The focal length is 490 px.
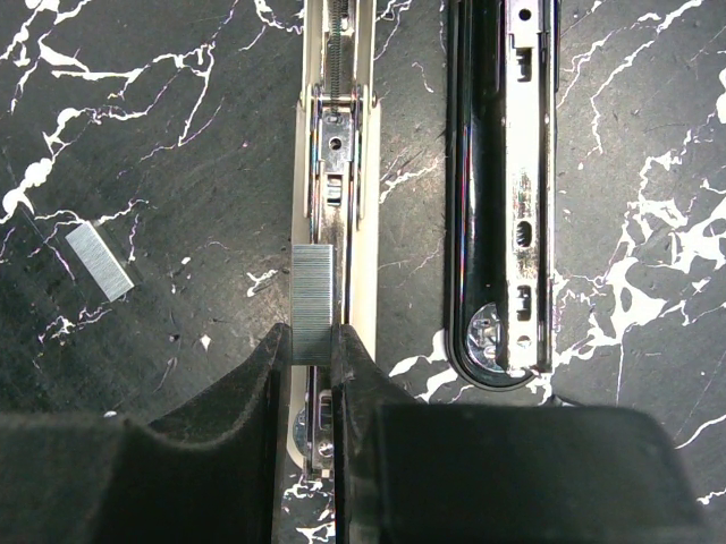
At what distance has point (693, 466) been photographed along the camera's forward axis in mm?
208

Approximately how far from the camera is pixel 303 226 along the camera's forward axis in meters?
0.185

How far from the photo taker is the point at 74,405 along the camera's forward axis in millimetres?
205

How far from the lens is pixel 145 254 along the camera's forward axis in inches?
7.78

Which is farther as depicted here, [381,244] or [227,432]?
[381,244]

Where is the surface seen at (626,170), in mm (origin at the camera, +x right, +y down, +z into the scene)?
(102, -39, 195)

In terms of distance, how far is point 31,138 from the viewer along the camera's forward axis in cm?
19.2

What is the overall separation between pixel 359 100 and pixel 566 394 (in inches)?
5.63

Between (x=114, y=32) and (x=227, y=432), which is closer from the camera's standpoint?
(x=227, y=432)

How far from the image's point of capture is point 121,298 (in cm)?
19.9

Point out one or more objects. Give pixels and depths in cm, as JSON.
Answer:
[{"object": "spare strip", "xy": [100, 262], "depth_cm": 19.0}, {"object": "table", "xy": [26, 113], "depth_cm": 19.1}, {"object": "stapler", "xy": [338, 170], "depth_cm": 16.8}, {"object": "staples", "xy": [313, 289], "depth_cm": 15.1}]

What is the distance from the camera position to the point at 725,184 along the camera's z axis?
195mm

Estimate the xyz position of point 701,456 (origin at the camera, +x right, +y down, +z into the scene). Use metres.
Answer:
(0.140, 0.076, 0.208)

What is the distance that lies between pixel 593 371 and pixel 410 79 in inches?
5.42

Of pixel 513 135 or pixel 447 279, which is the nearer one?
pixel 513 135

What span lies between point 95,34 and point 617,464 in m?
0.224

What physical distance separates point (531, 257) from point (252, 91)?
12.2 cm

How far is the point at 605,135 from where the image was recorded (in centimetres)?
19.3
